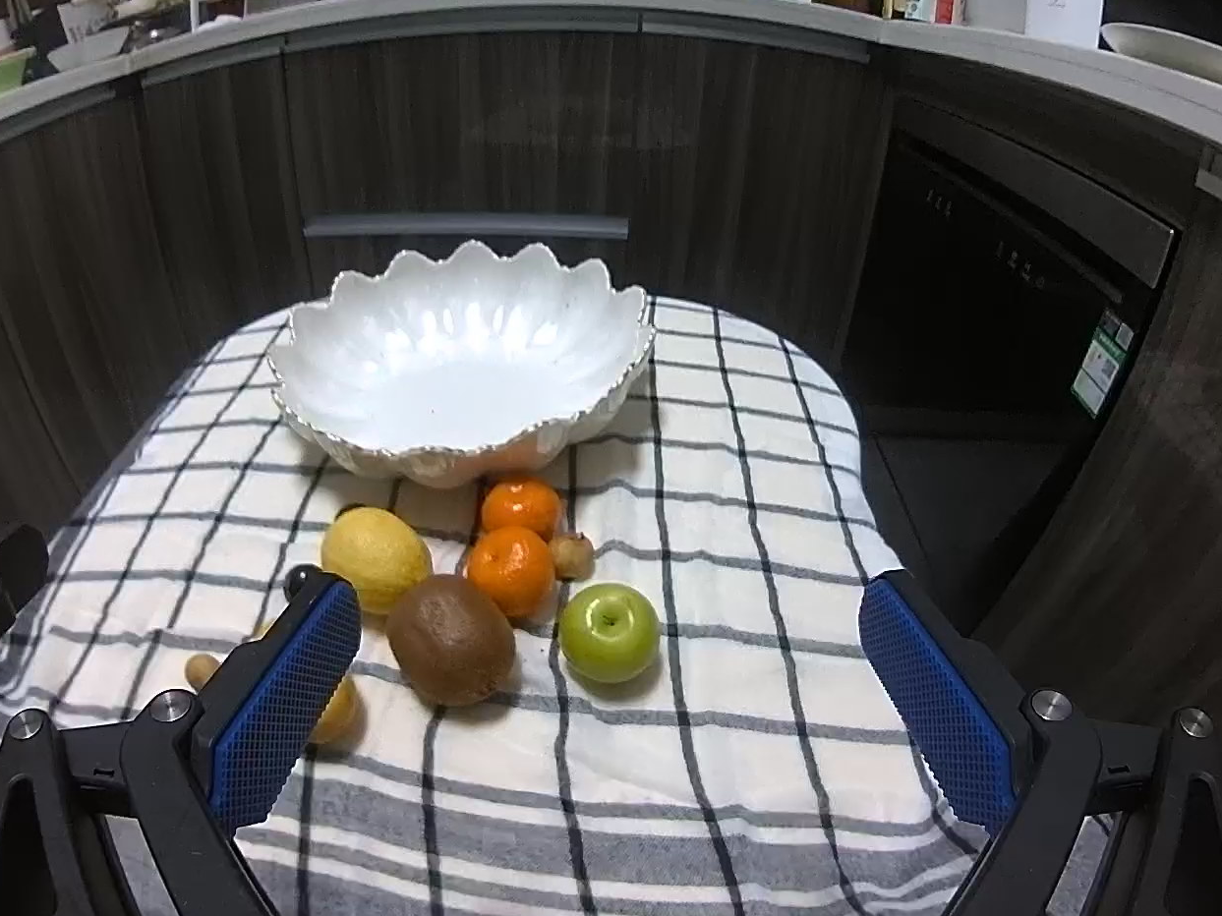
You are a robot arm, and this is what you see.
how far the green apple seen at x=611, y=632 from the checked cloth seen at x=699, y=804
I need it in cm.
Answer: About 9.1 cm
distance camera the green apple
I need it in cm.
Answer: About 26.0 cm
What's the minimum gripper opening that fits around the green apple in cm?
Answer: About 4.6 cm
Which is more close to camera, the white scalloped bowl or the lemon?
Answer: The lemon
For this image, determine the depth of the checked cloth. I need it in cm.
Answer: About 22.2 cm
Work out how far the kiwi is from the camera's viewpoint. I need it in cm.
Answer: About 24.2 cm
